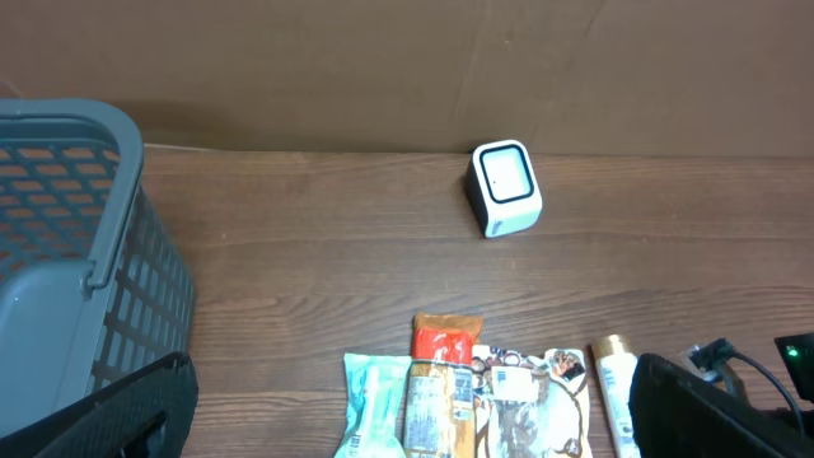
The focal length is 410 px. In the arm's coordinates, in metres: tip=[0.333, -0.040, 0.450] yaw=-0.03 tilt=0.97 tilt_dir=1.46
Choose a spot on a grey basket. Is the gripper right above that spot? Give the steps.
Grey basket: pixel (97, 288)
Going straight down, the gripper lands at: (362, 444)
Offset right in the image ≈ -0.207 m
Offset up in the image ≈ 0.092 m
Image right, in the arm's axes = (cos(yaw), sin(yaw)) = (cos(-0.03), sin(-0.03)) = (1.000, -0.030)
Image up, in the arm's axes = (-sin(yaw), cos(yaw)) = (0.030, 1.000)
Move = offset right · image right + offset up · image up = -0.207 · (1.000, -0.030) + 0.092 · (0.030, 1.000) = (-0.204, 0.098) m
Goal = tip + move = (0.333, -0.040) + (-0.204, 0.098) = (0.129, 0.058) m
Length of the move = √((-0.204)² + 0.098²) = 0.226 m
Lined up (within 0.02 m)? 0.226 ≥ 0.02, so no
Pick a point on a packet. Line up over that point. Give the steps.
Packet: pixel (439, 421)
Going straight down, the gripper lands at: (362, 444)
Offset right in the image ≈ 0.087 m
Offset up in the image ≈ 0.025 m
Image right, in the arm's axes = (cos(yaw), sin(yaw)) = (cos(-0.03), sin(-0.03)) = (1.000, -0.030)
Image up, in the arm's axes = (-sin(yaw), cos(yaw)) = (0.030, 1.000)
Move = offset right · image right + offset up · image up = 0.087 · (1.000, -0.030) + 0.025 · (0.030, 1.000) = (0.088, 0.022) m
Goal = tip + move = (0.333, -0.040) + (0.088, 0.022) = (0.421, -0.018) m
Length of the move = √(0.088² + 0.022²) = 0.091 m
Lined up before moving (within 0.02 m)? 0.091 ≥ 0.02, so no
